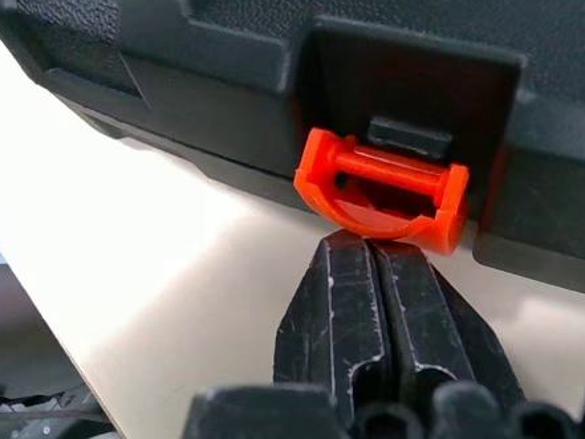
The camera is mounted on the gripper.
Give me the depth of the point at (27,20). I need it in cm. Roughly 11.7 cm.
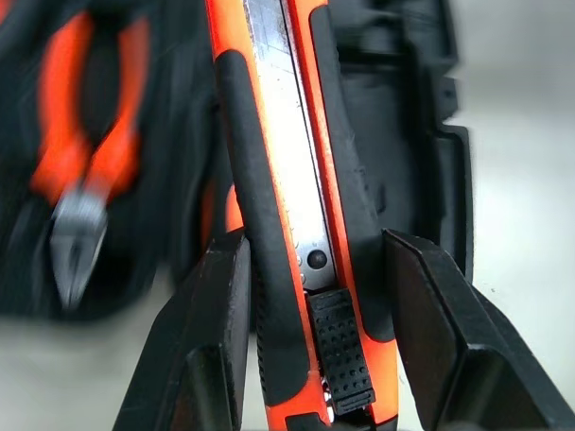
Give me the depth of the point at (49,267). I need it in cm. Roughly 13.6 cm.
